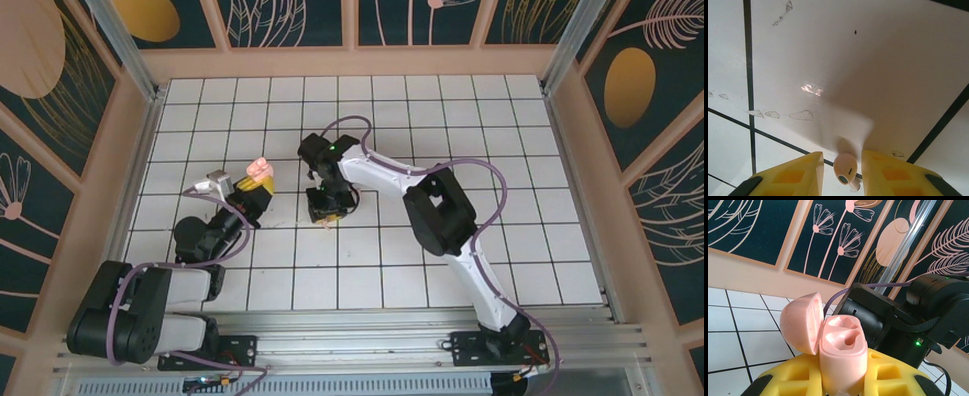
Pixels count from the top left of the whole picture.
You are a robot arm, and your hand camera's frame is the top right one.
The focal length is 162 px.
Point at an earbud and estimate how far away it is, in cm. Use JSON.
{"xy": [845, 165], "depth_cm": 9.0}
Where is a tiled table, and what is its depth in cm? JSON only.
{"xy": [830, 61], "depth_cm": 7.3}
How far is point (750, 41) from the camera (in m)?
0.08
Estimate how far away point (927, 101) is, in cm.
6.9
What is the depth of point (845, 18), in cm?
6.3
